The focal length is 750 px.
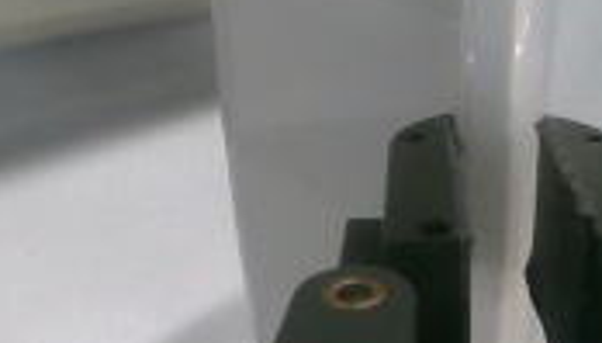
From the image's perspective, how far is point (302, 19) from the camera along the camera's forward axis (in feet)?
0.51

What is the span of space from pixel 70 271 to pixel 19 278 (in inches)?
0.59

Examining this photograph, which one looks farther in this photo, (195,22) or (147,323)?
(195,22)

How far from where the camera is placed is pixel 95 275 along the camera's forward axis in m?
0.25

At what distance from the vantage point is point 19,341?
0.23m

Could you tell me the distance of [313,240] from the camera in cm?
17.5

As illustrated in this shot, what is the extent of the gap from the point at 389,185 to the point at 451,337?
0.072 ft

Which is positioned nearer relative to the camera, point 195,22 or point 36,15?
point 36,15

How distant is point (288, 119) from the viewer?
16.9cm

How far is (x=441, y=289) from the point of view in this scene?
0.08 m

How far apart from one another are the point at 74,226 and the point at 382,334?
20.6cm

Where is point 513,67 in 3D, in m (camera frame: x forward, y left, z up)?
(0.115, -0.034, 0.016)

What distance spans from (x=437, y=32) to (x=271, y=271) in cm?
8.0

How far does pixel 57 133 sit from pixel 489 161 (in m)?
0.19

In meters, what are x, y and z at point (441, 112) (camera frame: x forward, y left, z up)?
(0.134, -0.026, 0.011)

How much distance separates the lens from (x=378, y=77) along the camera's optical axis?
144 millimetres

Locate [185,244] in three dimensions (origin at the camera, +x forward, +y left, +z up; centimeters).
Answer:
(27.5, 3.9, -2.6)

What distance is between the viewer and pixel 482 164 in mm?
122

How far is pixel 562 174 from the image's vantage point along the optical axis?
0.09 m

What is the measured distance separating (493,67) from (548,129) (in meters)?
0.01
